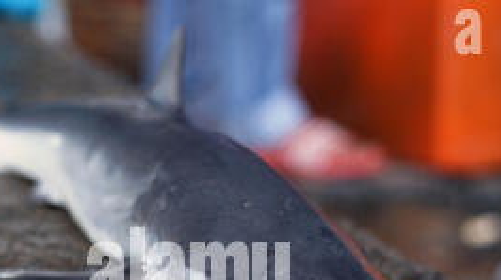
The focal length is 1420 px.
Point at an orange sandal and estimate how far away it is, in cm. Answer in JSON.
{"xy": [323, 153], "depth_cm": 219.6}
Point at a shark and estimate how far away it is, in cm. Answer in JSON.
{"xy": [181, 213], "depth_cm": 92.0}
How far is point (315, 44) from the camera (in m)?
2.63
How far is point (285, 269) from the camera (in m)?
0.85
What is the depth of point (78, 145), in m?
1.09
